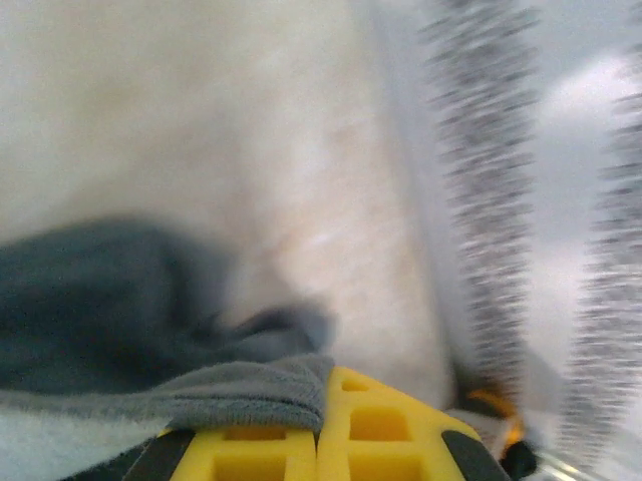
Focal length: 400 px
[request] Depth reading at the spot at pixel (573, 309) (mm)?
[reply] 441mm.
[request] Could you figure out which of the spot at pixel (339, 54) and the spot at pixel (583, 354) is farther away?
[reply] The spot at pixel (583, 354).
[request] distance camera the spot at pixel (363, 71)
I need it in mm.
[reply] 315mm.
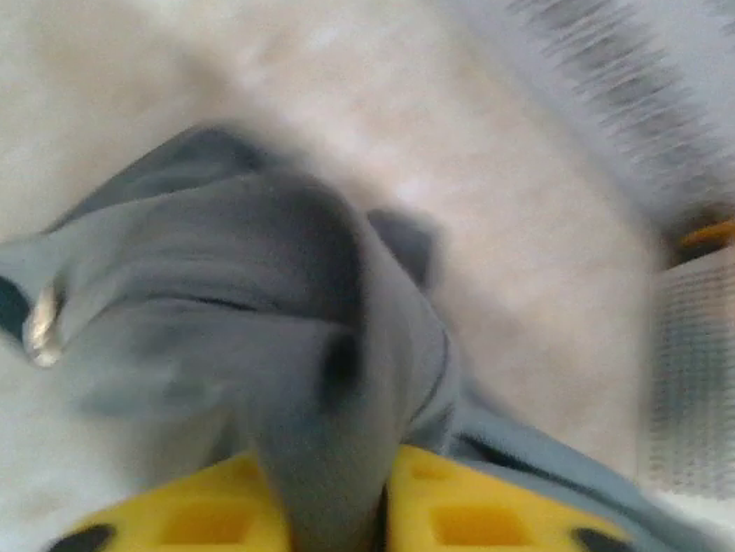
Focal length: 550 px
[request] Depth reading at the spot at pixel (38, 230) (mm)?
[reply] 253mm.
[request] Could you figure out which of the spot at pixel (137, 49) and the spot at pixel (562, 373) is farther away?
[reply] The spot at pixel (562, 373).
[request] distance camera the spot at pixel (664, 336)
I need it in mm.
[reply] 670mm.
